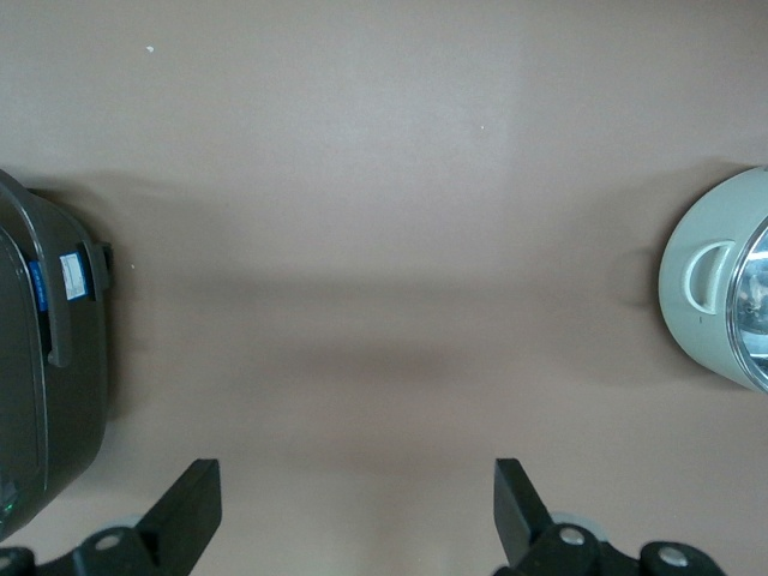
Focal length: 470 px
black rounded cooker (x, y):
x=47, y=359
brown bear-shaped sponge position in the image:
Brown bear-shaped sponge not visible.
